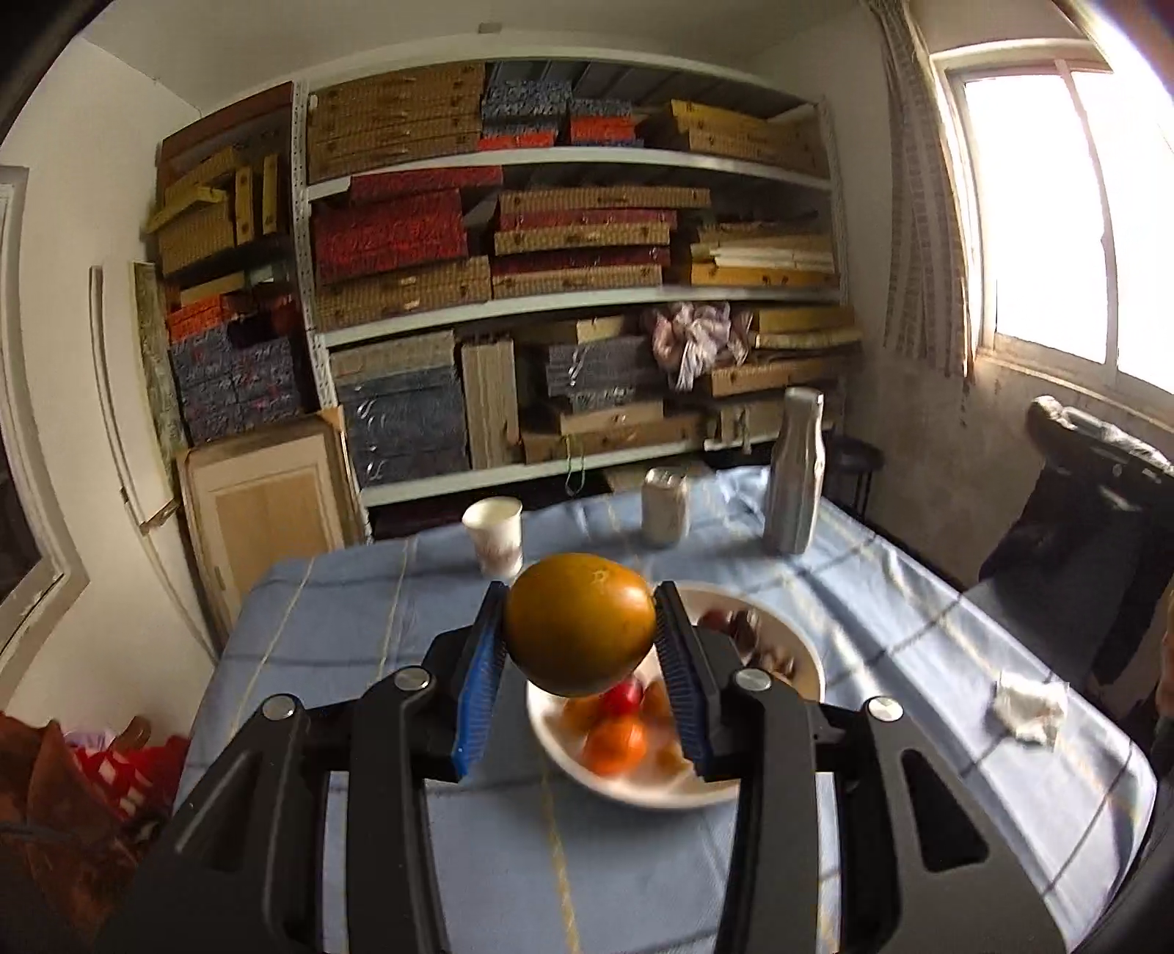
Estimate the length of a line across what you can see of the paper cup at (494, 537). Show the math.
True span ~ 6.2 cm
Opposite edges: (470, 537), (521, 537)
Span in pixels = 521 - 470 = 51 px
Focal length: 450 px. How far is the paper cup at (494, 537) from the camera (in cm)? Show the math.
Distance = focal length * true span / span in pixels = 450 * 6.2 / 51 = 54.7 cm
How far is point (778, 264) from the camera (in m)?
1.315
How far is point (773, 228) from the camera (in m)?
1.367
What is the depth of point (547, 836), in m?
0.249
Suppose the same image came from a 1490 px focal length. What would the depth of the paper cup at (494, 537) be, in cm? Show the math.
Distance = focal length * true span / span in pixels = 1490 * 6.2 / 51 = 181.1 cm
